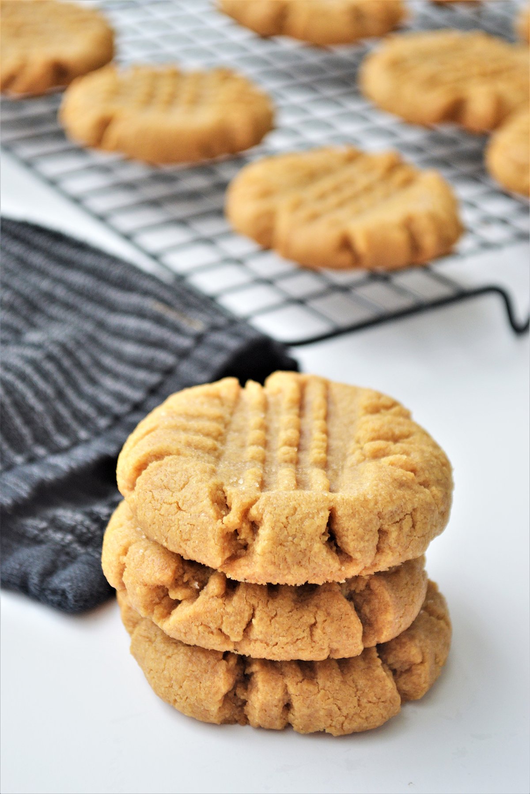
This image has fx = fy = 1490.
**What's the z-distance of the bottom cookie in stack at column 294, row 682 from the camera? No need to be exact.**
28 centimeters

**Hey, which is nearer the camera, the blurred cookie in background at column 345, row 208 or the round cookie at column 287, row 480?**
The round cookie

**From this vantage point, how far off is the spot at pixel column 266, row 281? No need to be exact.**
44 centimeters

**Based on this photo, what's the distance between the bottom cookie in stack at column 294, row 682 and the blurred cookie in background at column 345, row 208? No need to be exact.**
19 centimeters

